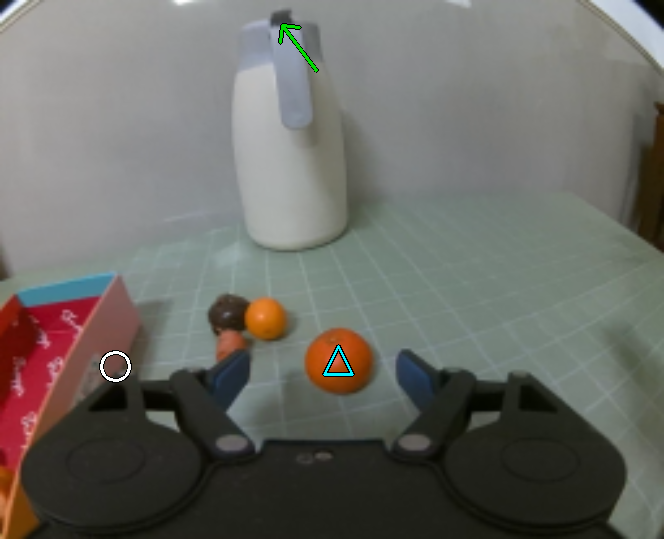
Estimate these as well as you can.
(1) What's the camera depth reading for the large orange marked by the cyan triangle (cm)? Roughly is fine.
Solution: 17cm
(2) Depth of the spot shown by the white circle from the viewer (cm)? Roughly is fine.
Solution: 19cm
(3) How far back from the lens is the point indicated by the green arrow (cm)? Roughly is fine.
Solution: 21cm
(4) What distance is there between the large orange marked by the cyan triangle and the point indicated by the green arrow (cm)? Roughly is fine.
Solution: 29cm
